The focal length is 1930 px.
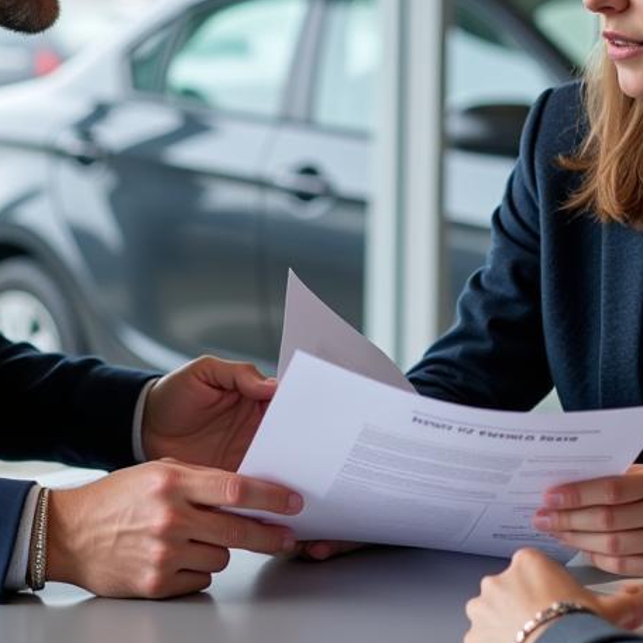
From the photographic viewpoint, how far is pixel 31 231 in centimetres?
439

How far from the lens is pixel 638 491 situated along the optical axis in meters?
1.59

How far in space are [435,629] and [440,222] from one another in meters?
3.06

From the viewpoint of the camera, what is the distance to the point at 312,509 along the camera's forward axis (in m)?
1.61

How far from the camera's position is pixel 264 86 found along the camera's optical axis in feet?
14.5

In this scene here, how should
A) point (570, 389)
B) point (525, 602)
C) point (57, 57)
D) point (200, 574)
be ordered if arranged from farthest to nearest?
point (57, 57), point (570, 389), point (200, 574), point (525, 602)

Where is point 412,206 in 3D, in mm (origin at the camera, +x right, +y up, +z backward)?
(214, 270, -4521)

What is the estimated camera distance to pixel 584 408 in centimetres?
209

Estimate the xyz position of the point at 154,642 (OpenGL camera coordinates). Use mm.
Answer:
(-123, -236, -1440)

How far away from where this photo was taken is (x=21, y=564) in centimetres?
154

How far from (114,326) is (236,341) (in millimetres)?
277

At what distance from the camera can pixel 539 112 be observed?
7.28 feet

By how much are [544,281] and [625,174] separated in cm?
15

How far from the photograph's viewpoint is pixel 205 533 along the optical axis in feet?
5.11

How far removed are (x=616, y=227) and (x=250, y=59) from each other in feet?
8.04

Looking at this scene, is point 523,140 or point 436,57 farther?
point 436,57

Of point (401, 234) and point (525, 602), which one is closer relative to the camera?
point (525, 602)

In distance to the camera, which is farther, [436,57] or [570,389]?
[436,57]

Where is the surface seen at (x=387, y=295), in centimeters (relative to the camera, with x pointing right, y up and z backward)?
(15, 6, -453)

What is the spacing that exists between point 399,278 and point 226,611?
304cm

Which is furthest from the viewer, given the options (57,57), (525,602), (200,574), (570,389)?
(57,57)

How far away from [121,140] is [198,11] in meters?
0.33

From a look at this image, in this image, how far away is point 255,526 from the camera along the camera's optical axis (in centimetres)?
160
